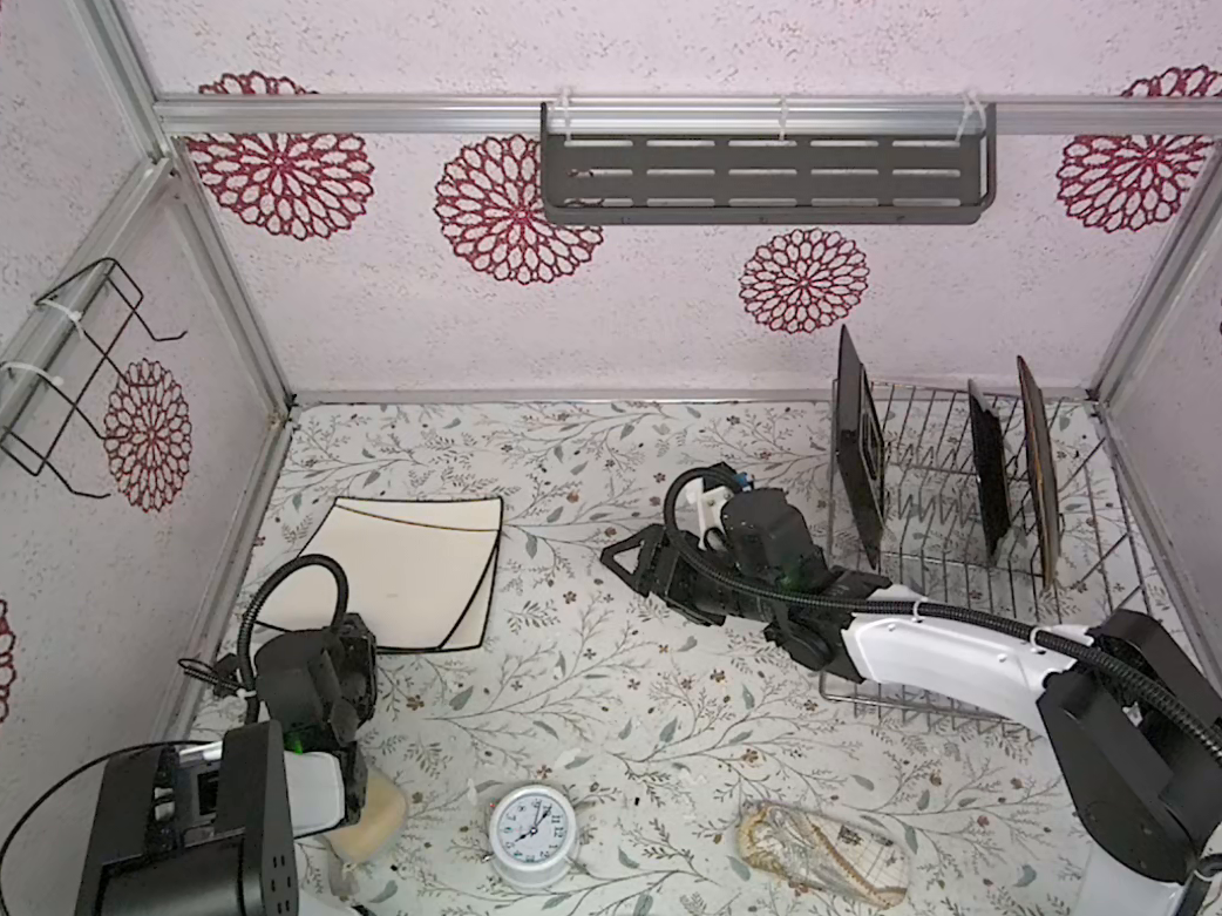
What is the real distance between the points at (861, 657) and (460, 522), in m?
0.58
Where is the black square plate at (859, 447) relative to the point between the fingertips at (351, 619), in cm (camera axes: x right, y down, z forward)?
54.2, -18.5, -1.6
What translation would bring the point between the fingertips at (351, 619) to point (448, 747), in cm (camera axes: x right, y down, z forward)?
11.0, 13.0, -2.3
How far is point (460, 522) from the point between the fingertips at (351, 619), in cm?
19.0
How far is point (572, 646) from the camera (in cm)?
99.2
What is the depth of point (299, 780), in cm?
61.0
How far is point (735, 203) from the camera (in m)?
0.95
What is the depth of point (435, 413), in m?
1.22
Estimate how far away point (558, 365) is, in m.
1.24
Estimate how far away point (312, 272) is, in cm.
110.7
